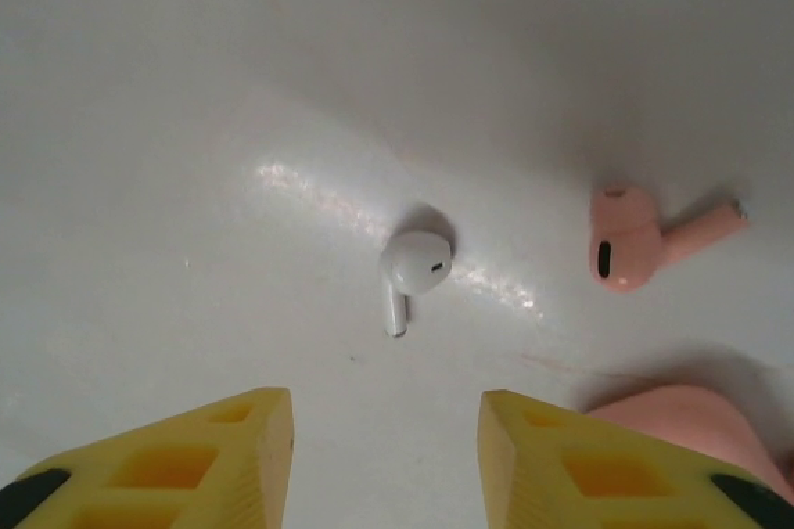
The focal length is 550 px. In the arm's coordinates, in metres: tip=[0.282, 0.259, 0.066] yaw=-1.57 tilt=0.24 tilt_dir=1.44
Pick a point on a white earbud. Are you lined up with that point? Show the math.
White earbud: at (412, 267)
Spot straight below the gripper: (427, 285)
Gap right in the picture ≈ -0.003 m
Gap up in the picture ≈ 0.004 m
Picture right, in the arm's axes = (cos(yaw), sin(yaw)) = (cos(-1.57), sin(-1.57)) = (0.001, -1.000)
Picture up, in the arm's axes = (-sin(yaw), cos(yaw)) = (1.000, 0.001)
Move = gap right × picture right + gap up × picture up = -0.003 × (0.001, -1.000) + 0.004 × (1.000, 0.001) = (0.004, 0.003) m
Goal = tip + move = (0.282, 0.259) + (0.004, 0.003) = (0.286, 0.262) m
Length of the move = √(0.004² + 0.003²) = 0.005 m
Lined up (within 0.02 m)? 0.005 < 0.02, so yes
